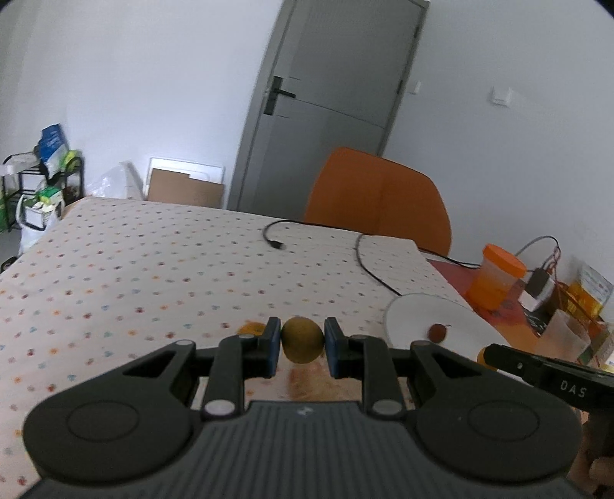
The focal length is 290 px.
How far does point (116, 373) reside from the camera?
0.212ft

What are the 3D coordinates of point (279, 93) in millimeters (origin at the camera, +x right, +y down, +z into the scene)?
(-149, -927, 1424)

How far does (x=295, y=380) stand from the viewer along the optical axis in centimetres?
22.5

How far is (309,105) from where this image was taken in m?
1.51

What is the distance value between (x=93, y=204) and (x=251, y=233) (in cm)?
29.9

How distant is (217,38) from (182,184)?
88.2 centimetres

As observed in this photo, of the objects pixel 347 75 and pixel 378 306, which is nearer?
pixel 378 306

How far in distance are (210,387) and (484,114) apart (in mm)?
1366

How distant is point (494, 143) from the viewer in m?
0.92

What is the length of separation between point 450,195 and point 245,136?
1.15 metres

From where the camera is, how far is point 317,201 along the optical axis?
691 millimetres

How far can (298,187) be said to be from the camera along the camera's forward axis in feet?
5.75

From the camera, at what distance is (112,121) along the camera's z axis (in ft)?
4.12

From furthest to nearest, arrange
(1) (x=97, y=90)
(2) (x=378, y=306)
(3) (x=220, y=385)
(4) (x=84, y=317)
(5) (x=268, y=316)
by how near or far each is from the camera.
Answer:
(1) (x=97, y=90)
(2) (x=378, y=306)
(5) (x=268, y=316)
(4) (x=84, y=317)
(3) (x=220, y=385)

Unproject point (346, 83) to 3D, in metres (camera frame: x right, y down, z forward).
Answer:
(0.243, -1.041, 1.472)

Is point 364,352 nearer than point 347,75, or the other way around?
point 364,352

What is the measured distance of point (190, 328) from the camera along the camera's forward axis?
25.4 centimetres

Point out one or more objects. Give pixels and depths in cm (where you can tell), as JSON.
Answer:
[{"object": "dotted tablecloth", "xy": [154, 269], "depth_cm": 31.1}, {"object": "round brown-green fruit", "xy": [302, 344], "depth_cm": 13.1}, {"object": "red fruit", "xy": [438, 332], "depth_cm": 32.5}, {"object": "black cable", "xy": [373, 276]}, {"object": "plate", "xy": [418, 319], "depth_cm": 34.1}, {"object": "orange chair", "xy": [380, 200], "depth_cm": 80.6}]
